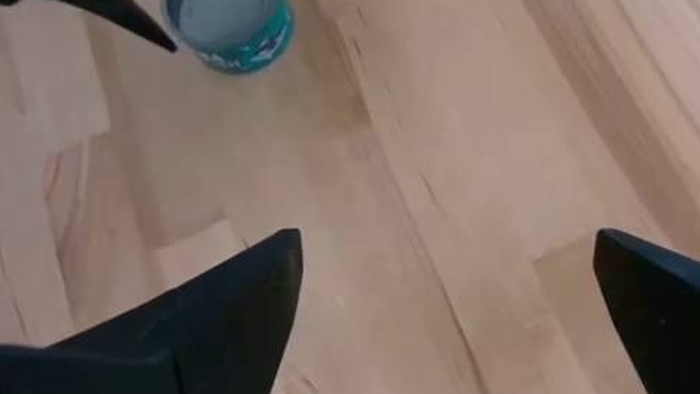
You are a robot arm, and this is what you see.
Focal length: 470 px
fingertip plane to the can = 0.18 m
shift to point the jaws at the can = left by 0.11 m, up by 0.05 m
